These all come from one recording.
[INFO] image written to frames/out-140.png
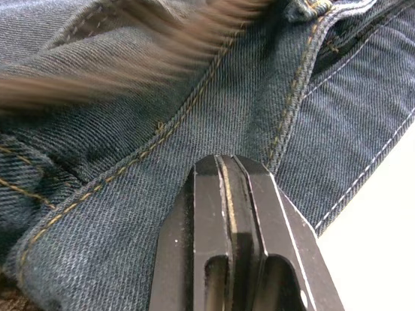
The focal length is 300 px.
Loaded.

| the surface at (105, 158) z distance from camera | 9.4 centimetres. |
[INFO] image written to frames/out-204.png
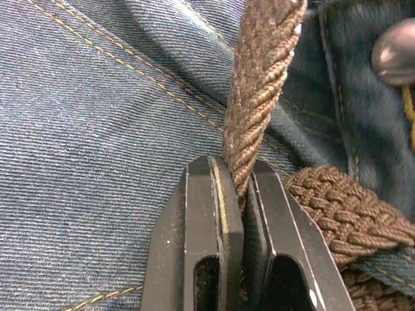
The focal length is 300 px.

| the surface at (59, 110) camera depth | 9.8 centimetres. |
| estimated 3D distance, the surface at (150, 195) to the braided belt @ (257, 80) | 4.9 centimetres. |
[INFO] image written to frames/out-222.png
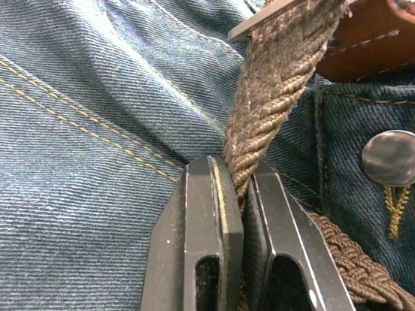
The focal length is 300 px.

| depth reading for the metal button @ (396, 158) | 7.9 centimetres. |
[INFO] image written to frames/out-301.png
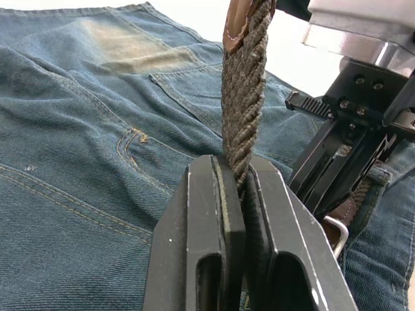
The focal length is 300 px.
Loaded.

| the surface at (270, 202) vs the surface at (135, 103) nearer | The surface at (270, 202). |
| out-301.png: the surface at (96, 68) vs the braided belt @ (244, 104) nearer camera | The braided belt @ (244, 104). |
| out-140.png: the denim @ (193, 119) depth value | 10.9 centimetres. |
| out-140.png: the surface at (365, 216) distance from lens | 10.1 centimetres. |
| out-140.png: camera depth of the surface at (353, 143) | 10.4 centimetres. |
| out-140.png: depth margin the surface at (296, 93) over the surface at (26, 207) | 2.5 centimetres. |
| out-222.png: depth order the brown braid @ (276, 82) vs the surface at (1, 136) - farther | The surface at (1, 136). |
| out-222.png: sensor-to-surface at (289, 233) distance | 6.0 centimetres. |
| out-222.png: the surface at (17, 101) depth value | 10.1 centimetres. |
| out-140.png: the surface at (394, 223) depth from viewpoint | 10.2 centimetres. |
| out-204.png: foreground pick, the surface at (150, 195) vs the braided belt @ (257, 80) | The braided belt @ (257, 80). |
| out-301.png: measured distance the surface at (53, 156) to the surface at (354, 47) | 19.7 centimetres. |
